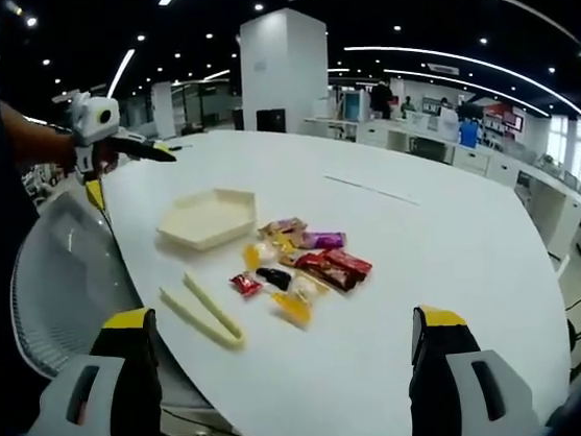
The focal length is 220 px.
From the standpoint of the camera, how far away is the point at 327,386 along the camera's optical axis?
6.52 inches

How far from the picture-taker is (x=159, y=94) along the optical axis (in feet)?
14.77

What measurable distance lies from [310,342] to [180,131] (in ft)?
21.60

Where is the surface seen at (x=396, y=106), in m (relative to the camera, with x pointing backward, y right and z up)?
(-5.075, 2.994, 3.081)

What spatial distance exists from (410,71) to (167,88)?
22.745ft

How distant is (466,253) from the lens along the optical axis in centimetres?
31.9

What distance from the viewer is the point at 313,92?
2988mm

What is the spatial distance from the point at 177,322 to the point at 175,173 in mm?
682

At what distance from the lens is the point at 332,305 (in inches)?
10.22

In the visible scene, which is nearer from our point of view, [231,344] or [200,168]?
[231,344]

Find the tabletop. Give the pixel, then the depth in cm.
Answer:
(456, 263), 30.1 cm

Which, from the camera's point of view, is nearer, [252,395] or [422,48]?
[252,395]

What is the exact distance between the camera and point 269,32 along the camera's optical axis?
7.789 feet

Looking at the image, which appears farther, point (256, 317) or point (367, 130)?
point (367, 130)

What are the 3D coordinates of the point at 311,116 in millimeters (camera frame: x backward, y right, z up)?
(-3080, 322, 1538)

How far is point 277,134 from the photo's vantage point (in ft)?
4.81

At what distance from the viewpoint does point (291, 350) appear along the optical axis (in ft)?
0.67

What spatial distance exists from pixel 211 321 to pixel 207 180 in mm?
526
